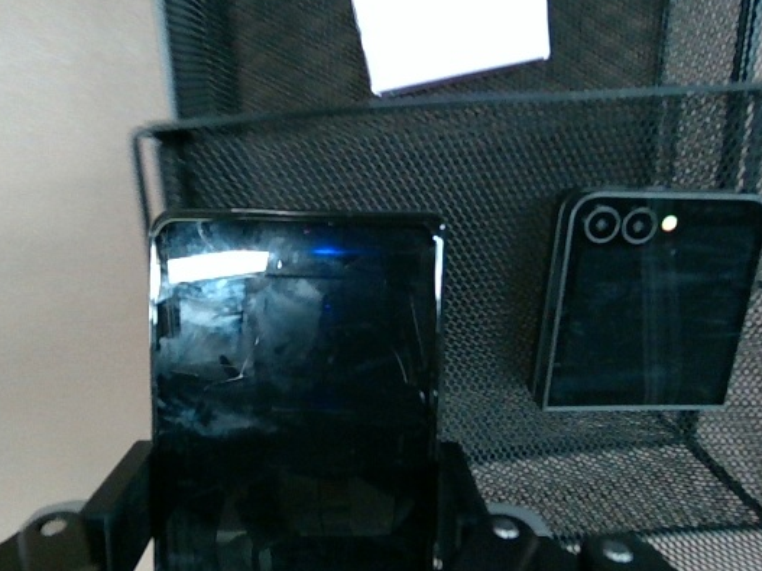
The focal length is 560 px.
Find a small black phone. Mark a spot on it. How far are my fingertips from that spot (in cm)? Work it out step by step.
Where the fingertips would meet: pixel (300, 464), depth ≈ 16.4 cm
Small black phone: pixel (651, 299), depth ≈ 19.9 cm
Ahead = object depth − fingertip depth = 19.9 − 16.4 = 3.5 cm
Right of the fingertips ≈ 12.3 cm
Down from the fingertips ≈ -4.6 cm
Distance = √(ahead² + right² + down²) = √(3.5² + 12.3² + (-4.6)²) = 13.6 cm
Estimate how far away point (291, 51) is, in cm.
29.8
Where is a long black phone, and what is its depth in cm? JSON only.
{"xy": [294, 405], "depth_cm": 14.0}
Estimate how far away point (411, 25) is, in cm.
22.0
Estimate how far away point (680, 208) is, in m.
0.19
